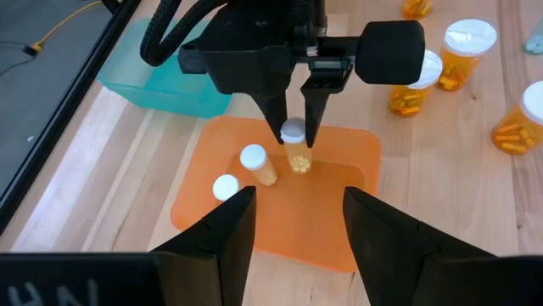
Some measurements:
Input: Which has more distance from the camera: the spot at pixel (226, 48) or the spot at pixel (330, 240)?
Output: spot at pixel (330, 240)
Input: How long would a straight line from the spot at pixel (497, 70) to the spot at pixel (342, 182) be? Give it in inches. Just the number.
Output: 9.3
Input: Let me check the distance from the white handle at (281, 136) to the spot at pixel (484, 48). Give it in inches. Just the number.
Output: No white handle visible
Input: Find a medicine bottle. Give the pixel, then the depth in inches.
Output: (297, 153), 10.8 in
Input: what is distance of the orange bin at (356, 157) to the camera
Give it in inches. Just the number.
Output: 12.1
